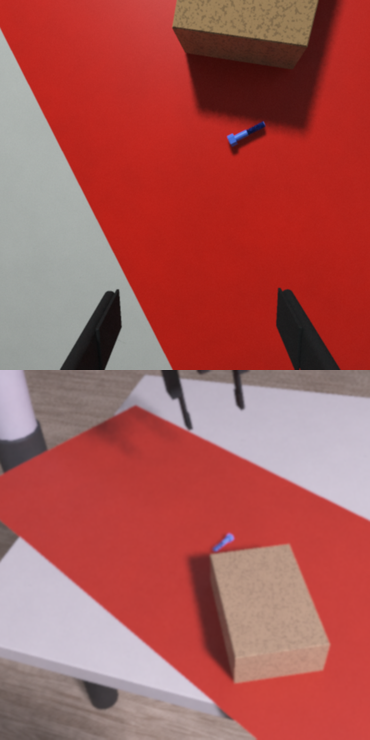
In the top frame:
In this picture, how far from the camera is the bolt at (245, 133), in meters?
0.231 meters

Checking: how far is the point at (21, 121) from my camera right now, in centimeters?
28.3 centimeters

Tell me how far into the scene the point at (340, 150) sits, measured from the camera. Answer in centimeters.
22.3 centimeters

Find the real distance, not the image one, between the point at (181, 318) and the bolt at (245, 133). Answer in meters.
0.198 meters

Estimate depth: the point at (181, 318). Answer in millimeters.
273 millimeters

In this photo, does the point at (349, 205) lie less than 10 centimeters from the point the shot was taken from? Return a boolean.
False

